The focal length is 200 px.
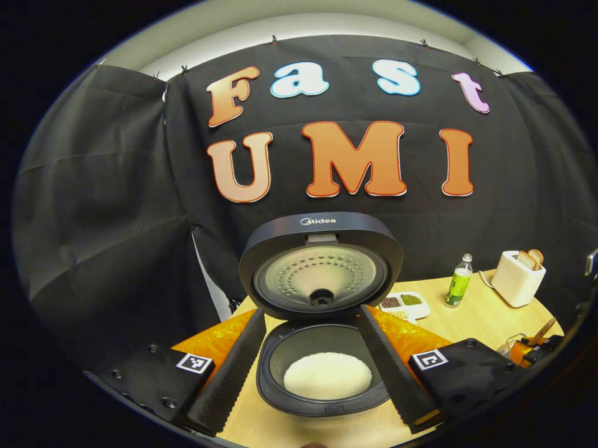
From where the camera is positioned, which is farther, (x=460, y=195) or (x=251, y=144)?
(x=251, y=144)

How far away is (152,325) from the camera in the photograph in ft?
1.87

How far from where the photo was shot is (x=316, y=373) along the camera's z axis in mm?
296

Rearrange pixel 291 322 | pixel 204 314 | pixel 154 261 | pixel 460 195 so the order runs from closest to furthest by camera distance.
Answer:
pixel 291 322 → pixel 460 195 → pixel 154 261 → pixel 204 314

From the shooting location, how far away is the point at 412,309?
1.650 ft

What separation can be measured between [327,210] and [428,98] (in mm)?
670

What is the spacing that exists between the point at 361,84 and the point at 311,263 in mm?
757

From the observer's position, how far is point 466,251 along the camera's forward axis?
605mm

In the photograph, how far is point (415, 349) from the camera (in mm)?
71

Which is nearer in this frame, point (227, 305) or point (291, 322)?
point (291, 322)

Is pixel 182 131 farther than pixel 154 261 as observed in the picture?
Yes

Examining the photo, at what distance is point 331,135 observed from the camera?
63.9cm

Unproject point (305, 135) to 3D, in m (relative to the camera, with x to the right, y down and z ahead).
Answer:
(0.021, -0.368, 0.661)

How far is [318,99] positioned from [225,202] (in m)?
0.64

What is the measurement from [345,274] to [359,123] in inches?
23.75

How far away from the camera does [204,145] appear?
807mm

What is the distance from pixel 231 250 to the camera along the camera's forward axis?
1027 mm

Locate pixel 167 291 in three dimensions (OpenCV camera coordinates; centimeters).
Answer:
(-60.4, 34.6, 71.9)

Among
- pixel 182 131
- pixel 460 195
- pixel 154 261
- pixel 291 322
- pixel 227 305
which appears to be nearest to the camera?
pixel 291 322

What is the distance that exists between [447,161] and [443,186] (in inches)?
4.31

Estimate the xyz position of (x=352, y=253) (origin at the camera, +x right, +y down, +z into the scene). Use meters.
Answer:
(0.069, 0.043, 0.248)

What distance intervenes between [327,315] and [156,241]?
773 mm

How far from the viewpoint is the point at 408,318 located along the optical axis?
0.47 metres
